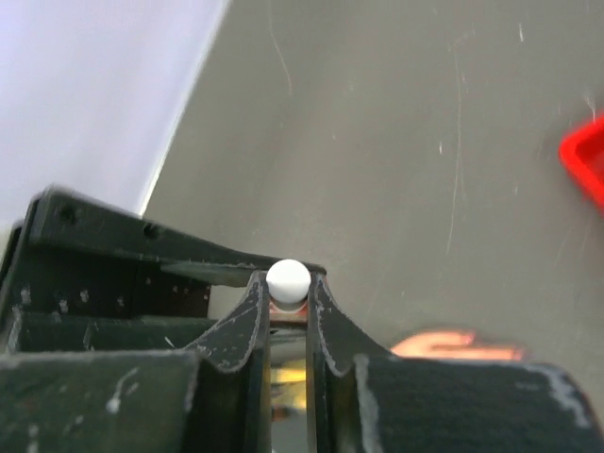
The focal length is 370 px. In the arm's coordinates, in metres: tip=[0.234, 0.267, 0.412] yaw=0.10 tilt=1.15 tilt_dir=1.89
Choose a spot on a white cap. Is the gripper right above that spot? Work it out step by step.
White cap: at (288, 276)
Going straight down, the gripper lands at: (425, 304)
Gap right in the picture ≈ 0.009 m (as if seen from straight overhead; perspective puts the point's pixel left of the landing spot)
Gap up in the picture ≈ -0.001 m
Picture right, in the arm's axes = (cos(yaw), sin(yaw)) = (cos(0.10), sin(0.10)) = (0.995, 0.100)
Picture up, in the arm's axes = (-sin(yaw), cos(yaw)) = (-0.100, 0.995)
Move = gap right · picture right + gap up · picture up = 0.009 · (0.995, 0.100) + (-0.001) · (-0.100, 0.995) = (0.009, 0.000) m
Target = tip + move = (0.234, 0.267) + (0.009, 0.000) = (0.243, 0.267) m
Distance to move = √(0.009² + 0.000²) = 0.009 m
Lined up (within 0.02 m)? 0.009 < 0.02, so yes
